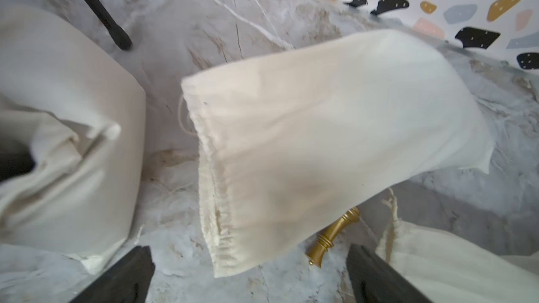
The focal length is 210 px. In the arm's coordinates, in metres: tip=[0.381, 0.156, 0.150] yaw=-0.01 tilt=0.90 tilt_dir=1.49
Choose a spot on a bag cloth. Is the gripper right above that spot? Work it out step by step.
Bag cloth: at (320, 123)
Where the gripper would land: (243, 248)
Offset right in the image ≈ 0.063 m
Offset up in the image ≈ 0.094 m
Image right, in the arm's axes = (cos(yaw), sin(yaw)) = (cos(-0.01), sin(-0.01)) = (1.000, -0.010)
Image up, in the arm's axes = (-sin(yaw), cos(yaw)) = (0.010, 1.000)
Move = offset right × image right + offset up × image up = 0.063 × (1.000, -0.010) + 0.094 × (0.010, 1.000) = (0.064, 0.093) m
Goal = tip + move = (0.381, 0.156) + (0.064, 0.093) = (0.445, 0.249) m
Length of the move = √(0.064² + 0.093²) = 0.113 m
Lined up (within 0.02 m)? 0.113 ≥ 0.02, so no
